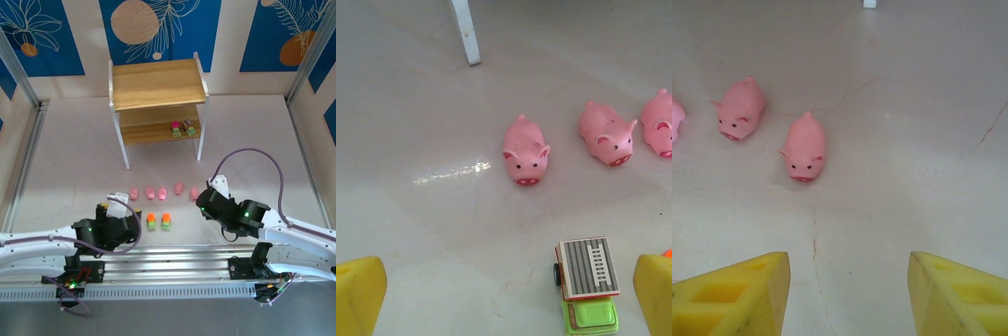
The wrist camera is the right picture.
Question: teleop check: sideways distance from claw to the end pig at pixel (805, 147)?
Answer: 3.1 cm left

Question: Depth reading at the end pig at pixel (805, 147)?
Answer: 19.5 cm

